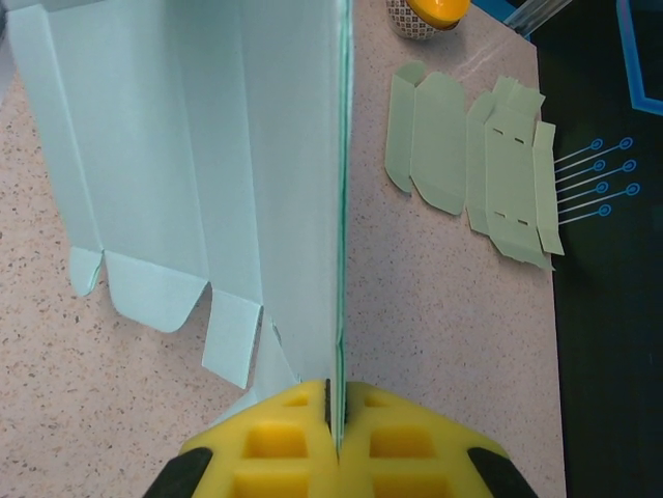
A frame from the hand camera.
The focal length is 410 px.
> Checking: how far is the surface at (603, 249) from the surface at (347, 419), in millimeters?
It's about 630mm.
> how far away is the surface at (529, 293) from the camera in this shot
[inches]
Roughly 23.3in from the viewpoint.
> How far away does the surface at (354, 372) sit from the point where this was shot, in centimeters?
Its depth is about 42.8cm.
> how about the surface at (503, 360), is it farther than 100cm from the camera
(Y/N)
N.
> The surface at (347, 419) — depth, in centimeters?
Estimated at 7.2cm.
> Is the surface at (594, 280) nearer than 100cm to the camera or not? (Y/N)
Y.
